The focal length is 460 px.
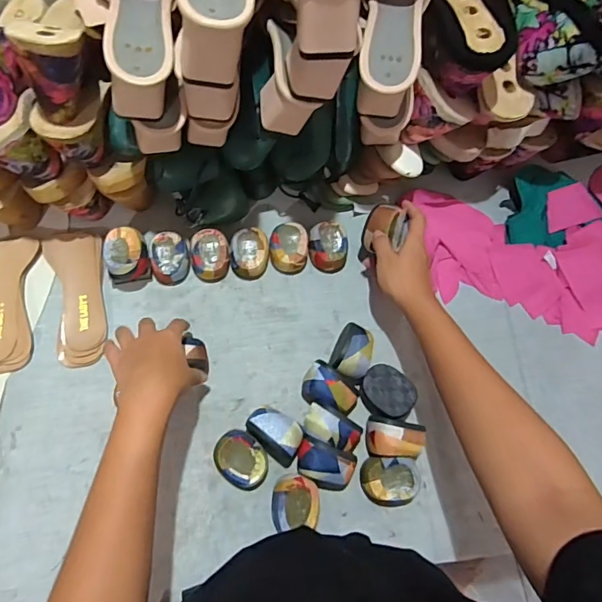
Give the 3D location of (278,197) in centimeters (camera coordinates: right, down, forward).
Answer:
(-3.3, -14.6, 63.8)

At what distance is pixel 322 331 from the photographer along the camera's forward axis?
0.597m

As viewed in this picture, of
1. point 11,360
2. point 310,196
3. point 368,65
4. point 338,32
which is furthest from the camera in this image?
point 310,196

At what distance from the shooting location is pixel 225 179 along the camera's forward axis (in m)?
0.586

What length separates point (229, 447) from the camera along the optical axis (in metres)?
0.506

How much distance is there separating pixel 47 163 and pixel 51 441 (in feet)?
1.021

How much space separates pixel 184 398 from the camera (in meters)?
0.545

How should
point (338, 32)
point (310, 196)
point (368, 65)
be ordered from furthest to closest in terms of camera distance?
point (310, 196), point (368, 65), point (338, 32)

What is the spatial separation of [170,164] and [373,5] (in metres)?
0.267

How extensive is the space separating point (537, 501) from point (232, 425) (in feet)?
1.035

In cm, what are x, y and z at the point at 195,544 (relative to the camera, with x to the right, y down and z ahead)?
(-11.5, 26.0, 50.5)

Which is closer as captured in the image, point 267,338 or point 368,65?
point 368,65

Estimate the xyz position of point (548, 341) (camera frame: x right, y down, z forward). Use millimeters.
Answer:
(311, 48, 626)

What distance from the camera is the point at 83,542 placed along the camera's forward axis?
1.102 feet

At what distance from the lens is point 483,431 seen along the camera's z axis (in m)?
0.410

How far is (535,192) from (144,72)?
0.527m

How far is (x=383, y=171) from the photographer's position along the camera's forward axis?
59.2 cm

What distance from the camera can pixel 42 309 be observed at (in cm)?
55.4

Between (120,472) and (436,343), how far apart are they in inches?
12.20

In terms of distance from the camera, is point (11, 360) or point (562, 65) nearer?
point (562, 65)

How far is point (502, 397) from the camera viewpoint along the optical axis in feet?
1.385

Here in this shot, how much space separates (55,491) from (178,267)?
0.285 metres

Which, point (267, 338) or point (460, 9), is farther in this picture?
point (267, 338)
